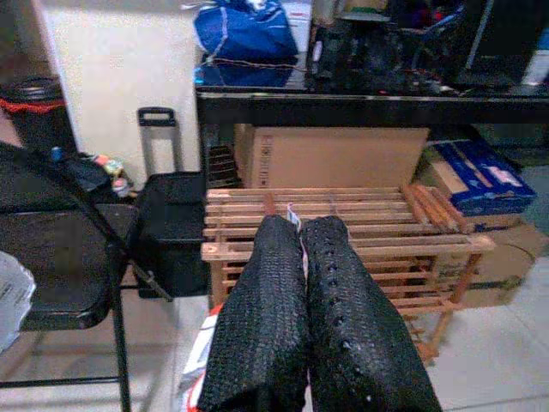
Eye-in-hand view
the spot at (346,86) depth ... 84.6 centimetres
camera depth of the spot at (306,225) ... 9.4 centimetres
depth at the spot at (379,297) ... 6.8 centimetres
